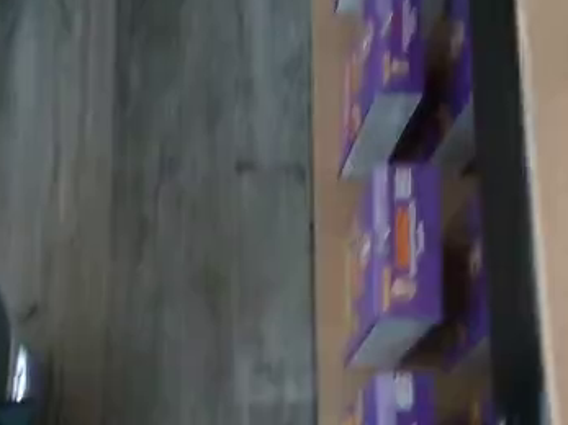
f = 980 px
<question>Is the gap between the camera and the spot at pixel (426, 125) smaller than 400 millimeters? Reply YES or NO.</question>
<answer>NO</answer>
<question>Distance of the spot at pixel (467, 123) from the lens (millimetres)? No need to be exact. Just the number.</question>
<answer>976</answer>
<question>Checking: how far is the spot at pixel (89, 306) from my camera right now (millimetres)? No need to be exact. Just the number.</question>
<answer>1066</answer>
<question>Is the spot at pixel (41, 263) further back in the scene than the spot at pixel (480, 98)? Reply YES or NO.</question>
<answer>YES</answer>
